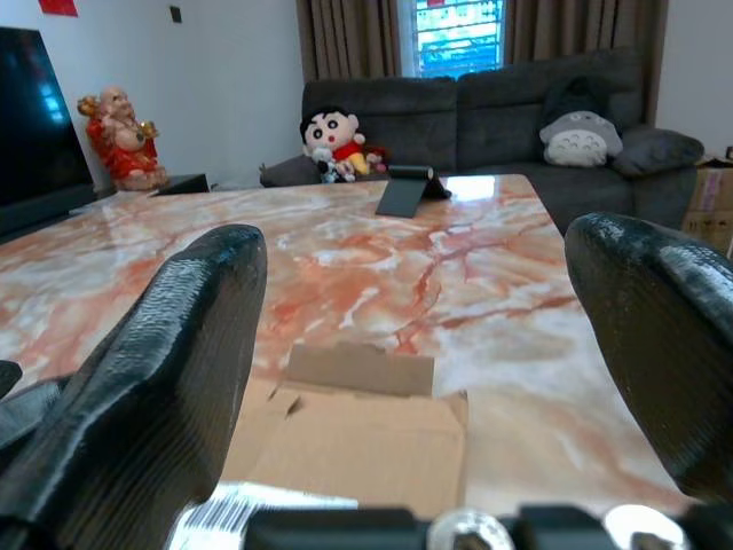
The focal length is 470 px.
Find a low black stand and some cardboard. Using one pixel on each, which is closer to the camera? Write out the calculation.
Low black stand: pixel (414, 183), depth ~ 68.6 cm
Cardboard: pixel (352, 426), depth ~ 27.3 cm
Depths: 27.3 < 68.6
Closer: cardboard
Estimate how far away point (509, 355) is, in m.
0.326
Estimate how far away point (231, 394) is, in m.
0.076
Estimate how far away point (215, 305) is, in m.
0.066
